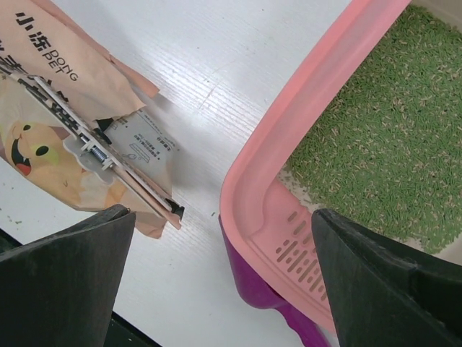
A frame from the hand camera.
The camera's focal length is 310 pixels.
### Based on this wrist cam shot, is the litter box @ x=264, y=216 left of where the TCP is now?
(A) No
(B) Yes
A

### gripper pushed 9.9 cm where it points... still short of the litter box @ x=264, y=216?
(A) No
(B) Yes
A

